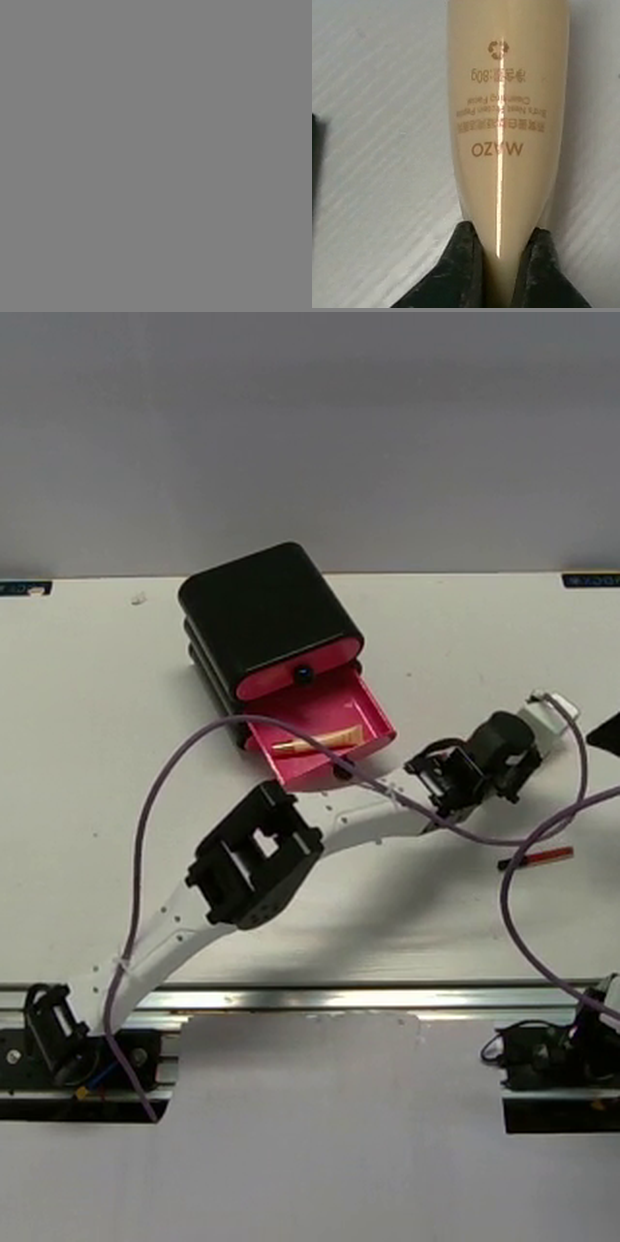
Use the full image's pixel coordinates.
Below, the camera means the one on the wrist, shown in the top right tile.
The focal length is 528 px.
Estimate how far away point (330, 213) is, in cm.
17.0
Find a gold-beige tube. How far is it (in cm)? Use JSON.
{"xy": [502, 110], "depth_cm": 12.9}
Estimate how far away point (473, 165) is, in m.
0.130
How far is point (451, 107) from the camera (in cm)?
13.9
